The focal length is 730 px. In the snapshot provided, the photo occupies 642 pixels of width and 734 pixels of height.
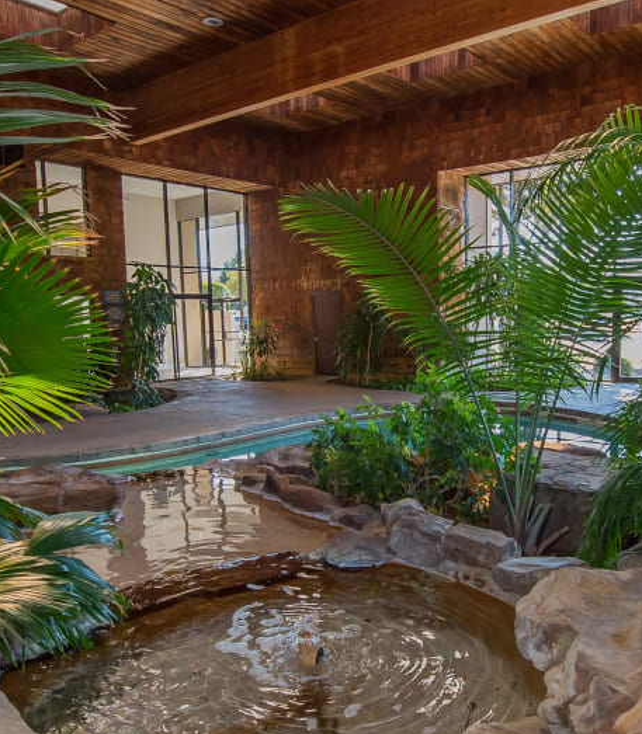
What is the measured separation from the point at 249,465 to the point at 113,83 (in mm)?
7888

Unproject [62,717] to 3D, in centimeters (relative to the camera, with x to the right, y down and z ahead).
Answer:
(-80, 109, 226)

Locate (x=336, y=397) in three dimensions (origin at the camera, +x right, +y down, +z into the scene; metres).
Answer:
(0.25, 0.49, 11.24)

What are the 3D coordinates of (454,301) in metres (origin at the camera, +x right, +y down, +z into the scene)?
(0.68, -0.33, 3.65)

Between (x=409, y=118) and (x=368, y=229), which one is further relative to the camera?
(x=409, y=118)

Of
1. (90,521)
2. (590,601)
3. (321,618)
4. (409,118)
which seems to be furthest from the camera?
(409,118)

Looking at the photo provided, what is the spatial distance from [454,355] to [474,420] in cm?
107

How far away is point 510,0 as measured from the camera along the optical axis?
21.0 ft

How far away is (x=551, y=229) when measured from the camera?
312 cm

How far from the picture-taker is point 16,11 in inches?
361

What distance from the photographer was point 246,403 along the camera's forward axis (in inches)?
420

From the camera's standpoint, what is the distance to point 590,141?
9.39ft

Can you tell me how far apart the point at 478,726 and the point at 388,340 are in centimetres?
1157

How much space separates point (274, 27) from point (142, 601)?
7565mm

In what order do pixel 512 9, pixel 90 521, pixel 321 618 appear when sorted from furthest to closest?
pixel 512 9
pixel 321 618
pixel 90 521

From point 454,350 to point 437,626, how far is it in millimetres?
1345

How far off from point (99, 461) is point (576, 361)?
5012 millimetres

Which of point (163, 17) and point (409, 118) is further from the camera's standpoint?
point (409, 118)

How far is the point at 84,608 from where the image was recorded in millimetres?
2185

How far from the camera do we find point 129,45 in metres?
9.78

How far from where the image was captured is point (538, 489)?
387 cm

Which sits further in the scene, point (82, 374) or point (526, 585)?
point (526, 585)

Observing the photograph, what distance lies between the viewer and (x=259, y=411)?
959cm
